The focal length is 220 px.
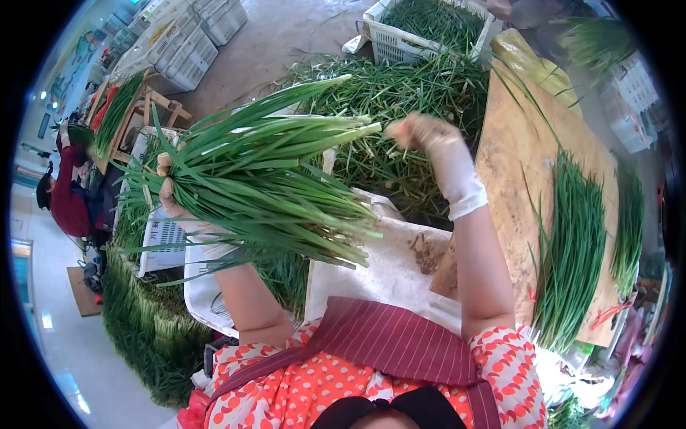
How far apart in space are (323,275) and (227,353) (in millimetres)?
231

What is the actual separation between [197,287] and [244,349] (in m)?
0.57

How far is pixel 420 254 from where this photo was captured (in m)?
0.39

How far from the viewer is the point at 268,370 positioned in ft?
0.60

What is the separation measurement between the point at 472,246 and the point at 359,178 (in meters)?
0.44

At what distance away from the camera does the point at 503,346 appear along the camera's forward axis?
0.547ft

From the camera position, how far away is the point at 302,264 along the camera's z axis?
2.234 feet

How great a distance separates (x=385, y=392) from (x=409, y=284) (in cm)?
19.8

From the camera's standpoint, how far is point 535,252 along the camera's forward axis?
0.31m

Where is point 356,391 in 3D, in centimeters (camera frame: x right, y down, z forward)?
(1.1, 17.8, 16.6)

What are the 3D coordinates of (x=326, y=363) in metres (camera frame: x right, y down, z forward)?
(-0.021, 0.162, 0.197)

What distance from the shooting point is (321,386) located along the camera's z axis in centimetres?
16.7

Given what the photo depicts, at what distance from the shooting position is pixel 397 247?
402 millimetres

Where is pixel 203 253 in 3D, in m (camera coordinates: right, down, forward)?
(-0.190, 0.053, 0.244)

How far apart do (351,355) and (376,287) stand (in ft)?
0.45

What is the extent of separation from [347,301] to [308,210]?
0.519 ft

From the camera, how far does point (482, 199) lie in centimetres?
22.0

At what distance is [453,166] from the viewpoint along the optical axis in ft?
0.72
